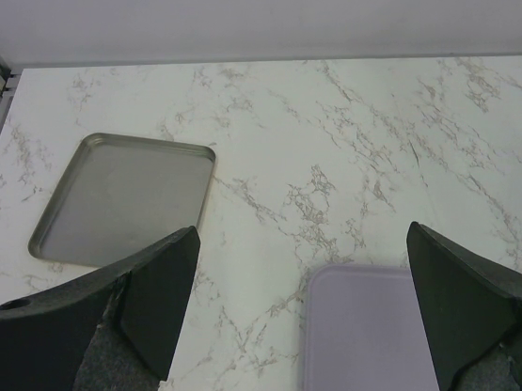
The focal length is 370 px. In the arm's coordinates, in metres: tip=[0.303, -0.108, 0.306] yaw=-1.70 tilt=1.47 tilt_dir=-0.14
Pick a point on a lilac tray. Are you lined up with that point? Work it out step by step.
Lilac tray: at (368, 361)
Spot straight below the gripper: (280, 357)
Error right in the picture ≈ 0.094 m
Error up in the picture ≈ -0.004 m
Picture right, in the arm's axes = (cos(yaw), sin(yaw)) = (cos(-1.70), sin(-1.70)) = (-0.129, -0.992)
Picture up, in the arm's axes = (-sin(yaw), cos(yaw)) = (0.992, -0.129)
Move = error right * picture right + error up * picture up = 0.094 * (-0.129, -0.992) + (-0.004) * (0.992, -0.129) = (-0.016, -0.093) m
New position = tip + move = (0.303, -0.108) + (-0.016, -0.093) = (0.287, -0.201) m
Distance to move = sqrt((-0.016)^2 + (-0.093)^2) = 0.094 m
Lined up (within 0.02 m)? 0.094 >= 0.02, so no
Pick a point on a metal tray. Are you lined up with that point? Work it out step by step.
Metal tray: at (127, 190)
Spot straight below the gripper: (280, 357)
Error right in the picture ≈ -0.207 m
Error up in the picture ≈ 0.198 m
Picture right, in the arm's axes = (cos(yaw), sin(yaw)) = (cos(-1.70), sin(-1.70)) = (-0.129, -0.992)
Picture up, in the arm's axes = (-sin(yaw), cos(yaw)) = (0.992, -0.129)
Move = error right * picture right + error up * picture up = -0.207 * (-0.129, -0.992) + 0.198 * (0.992, -0.129) = (0.223, 0.180) m
New position = tip + move = (0.303, -0.108) + (0.223, 0.180) = (0.526, 0.072) m
Distance to move = sqrt(0.223^2 + 0.180^2) = 0.287 m
Lined up (within 0.02 m)? 0.287 >= 0.02, so no
